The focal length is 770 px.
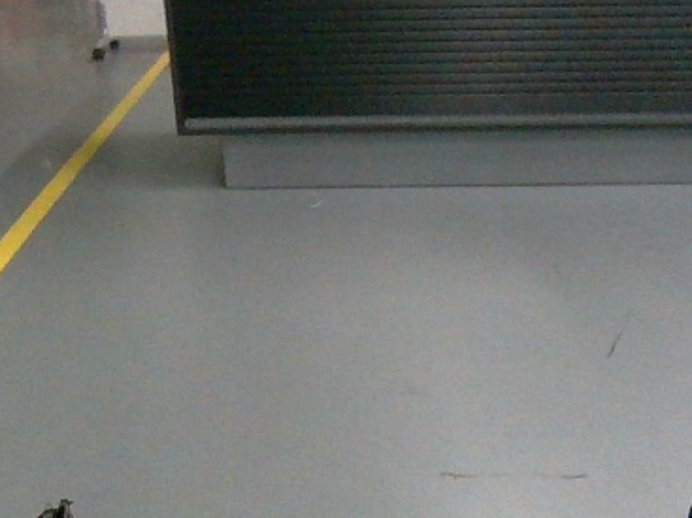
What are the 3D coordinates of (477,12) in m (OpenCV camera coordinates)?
(0.275, -0.517, 1.678)

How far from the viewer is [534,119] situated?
5.824ft

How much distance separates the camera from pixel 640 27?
1.707 m

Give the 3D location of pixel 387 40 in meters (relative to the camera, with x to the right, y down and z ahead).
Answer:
(0.086, -0.465, 1.691)

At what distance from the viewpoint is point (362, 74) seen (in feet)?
5.640

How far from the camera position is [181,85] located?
1.702 m

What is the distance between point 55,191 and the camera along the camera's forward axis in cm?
185.7

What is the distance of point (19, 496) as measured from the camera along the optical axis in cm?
90.0

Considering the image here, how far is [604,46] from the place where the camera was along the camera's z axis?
1718mm

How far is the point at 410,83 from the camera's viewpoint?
1731 millimetres

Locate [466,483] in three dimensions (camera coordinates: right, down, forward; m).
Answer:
(0.151, 0.281, 0.934)

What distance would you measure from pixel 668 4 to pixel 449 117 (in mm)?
501

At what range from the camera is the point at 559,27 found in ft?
5.574
